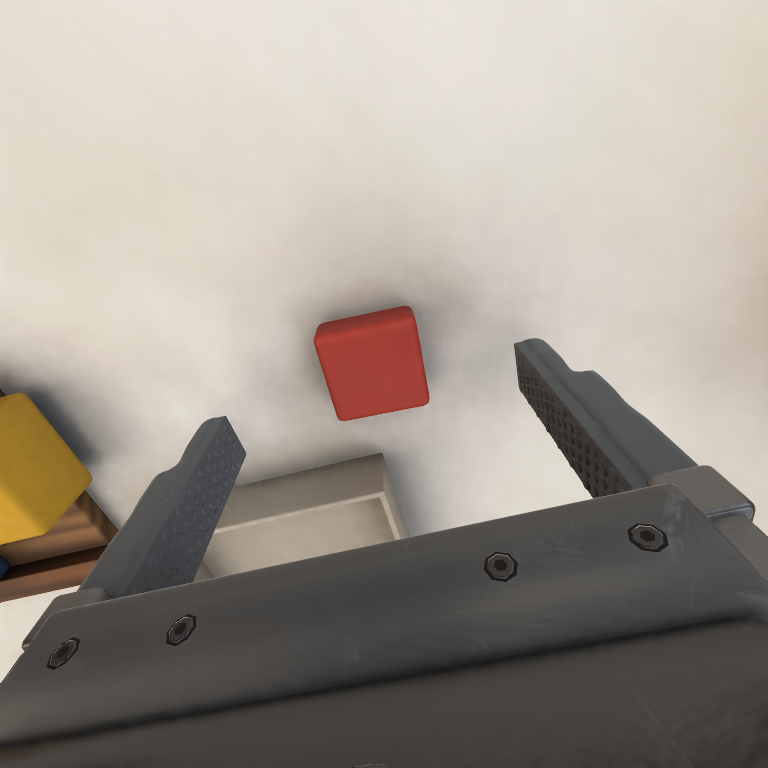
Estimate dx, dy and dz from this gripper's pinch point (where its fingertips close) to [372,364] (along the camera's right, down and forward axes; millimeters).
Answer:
(0, -14, 1)

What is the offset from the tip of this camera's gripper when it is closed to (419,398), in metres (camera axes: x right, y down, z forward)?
(0.019, -0.001, 0.009)

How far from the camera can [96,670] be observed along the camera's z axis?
61 millimetres

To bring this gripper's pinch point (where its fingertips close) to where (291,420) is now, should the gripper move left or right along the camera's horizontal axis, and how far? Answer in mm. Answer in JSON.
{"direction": "left", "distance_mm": 39}

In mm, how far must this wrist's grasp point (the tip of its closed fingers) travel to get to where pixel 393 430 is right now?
42

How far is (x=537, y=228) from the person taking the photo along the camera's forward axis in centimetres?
15.1

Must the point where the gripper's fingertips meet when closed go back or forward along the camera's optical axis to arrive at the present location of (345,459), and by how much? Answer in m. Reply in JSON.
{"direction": "forward", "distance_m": 0.046}

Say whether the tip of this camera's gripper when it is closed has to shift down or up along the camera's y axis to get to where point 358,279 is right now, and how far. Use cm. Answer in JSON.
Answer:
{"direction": "up", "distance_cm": 4.8}

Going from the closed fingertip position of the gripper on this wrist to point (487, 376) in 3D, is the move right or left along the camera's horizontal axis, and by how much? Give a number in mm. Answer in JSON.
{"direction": "right", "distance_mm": 51}

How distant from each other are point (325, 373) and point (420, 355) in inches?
1.49

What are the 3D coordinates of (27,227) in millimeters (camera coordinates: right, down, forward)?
(-129, -57, 145)

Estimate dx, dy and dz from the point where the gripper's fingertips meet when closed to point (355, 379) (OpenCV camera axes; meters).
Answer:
(-0.007, -0.009, 0.004)

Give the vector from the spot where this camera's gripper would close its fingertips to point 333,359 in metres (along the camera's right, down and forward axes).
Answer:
(-0.015, -0.016, 0.000)

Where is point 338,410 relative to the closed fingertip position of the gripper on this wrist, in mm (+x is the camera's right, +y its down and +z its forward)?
(-14, 4, 11)

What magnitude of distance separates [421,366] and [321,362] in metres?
0.04

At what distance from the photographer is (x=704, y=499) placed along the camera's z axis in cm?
7.1

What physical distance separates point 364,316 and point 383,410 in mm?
39

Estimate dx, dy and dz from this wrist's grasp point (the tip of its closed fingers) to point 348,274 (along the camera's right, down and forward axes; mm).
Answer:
(-9, -50, 2)

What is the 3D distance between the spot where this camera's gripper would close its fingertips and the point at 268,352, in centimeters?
5.2

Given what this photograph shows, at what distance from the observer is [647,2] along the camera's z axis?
0.12m
